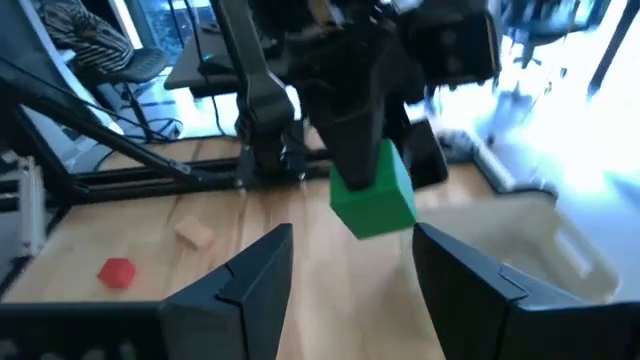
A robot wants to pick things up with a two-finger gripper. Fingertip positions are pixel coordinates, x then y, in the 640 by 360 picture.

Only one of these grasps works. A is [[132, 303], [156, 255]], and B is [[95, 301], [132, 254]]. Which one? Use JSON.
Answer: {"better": "B", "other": "misses"}

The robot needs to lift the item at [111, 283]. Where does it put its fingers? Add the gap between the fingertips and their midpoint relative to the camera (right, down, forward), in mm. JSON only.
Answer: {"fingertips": [[105, 302], [134, 255]], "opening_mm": 74, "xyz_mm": [-280, 131, 437]}

